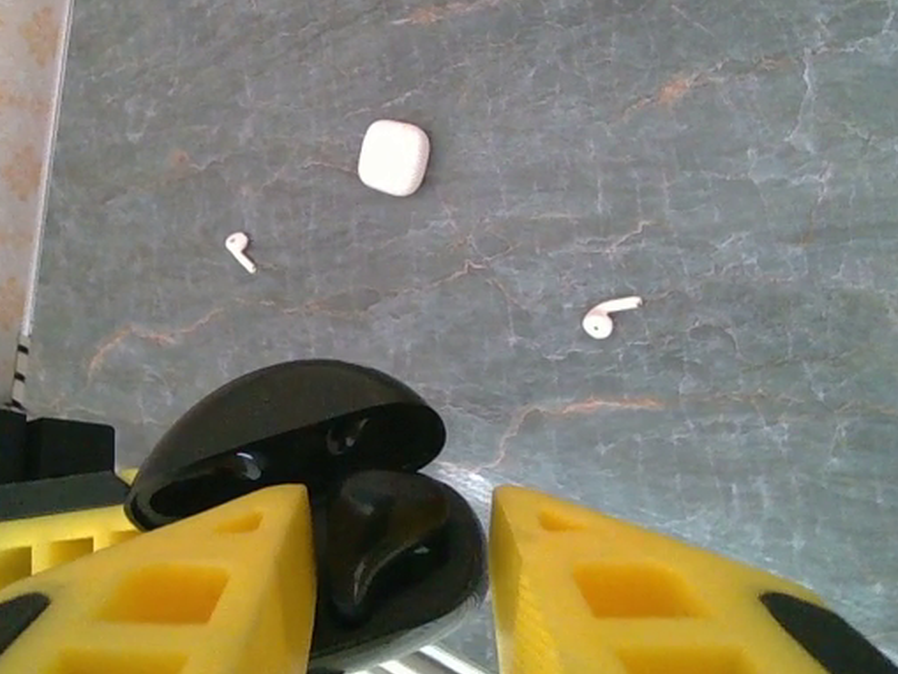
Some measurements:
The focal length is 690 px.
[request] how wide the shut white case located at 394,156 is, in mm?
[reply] about 45 mm
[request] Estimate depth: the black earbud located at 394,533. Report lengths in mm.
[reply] about 93 mm
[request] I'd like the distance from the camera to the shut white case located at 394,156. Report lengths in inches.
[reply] about 17 in
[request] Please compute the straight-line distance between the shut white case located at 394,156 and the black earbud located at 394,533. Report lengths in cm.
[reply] about 35 cm
